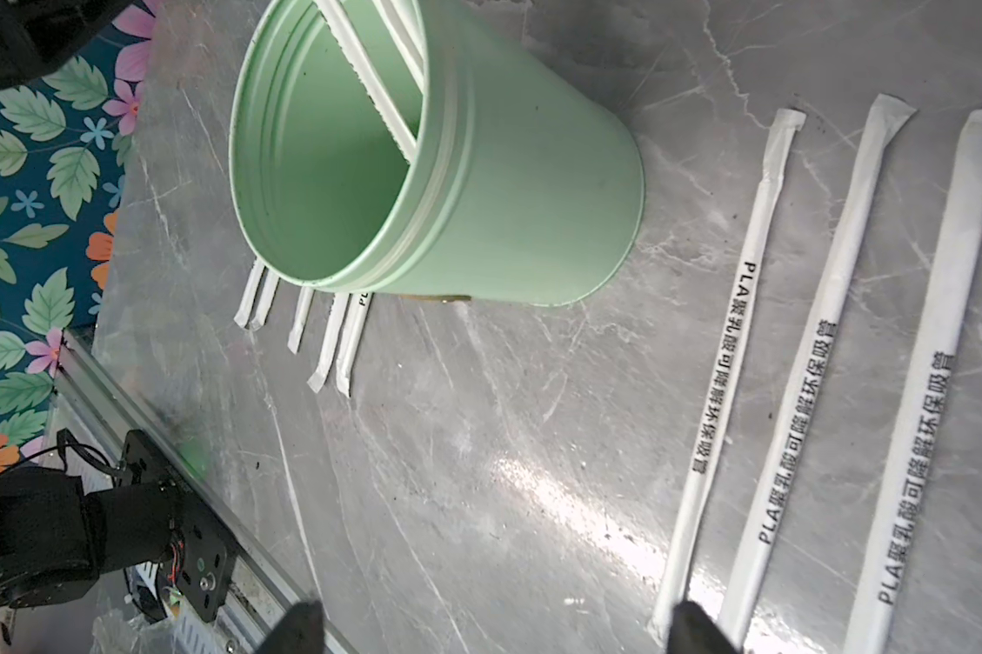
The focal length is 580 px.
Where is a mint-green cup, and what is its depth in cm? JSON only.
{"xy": [510, 215], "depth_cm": 20.7}
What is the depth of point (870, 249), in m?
0.230
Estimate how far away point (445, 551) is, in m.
0.349
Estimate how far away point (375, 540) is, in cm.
38.4
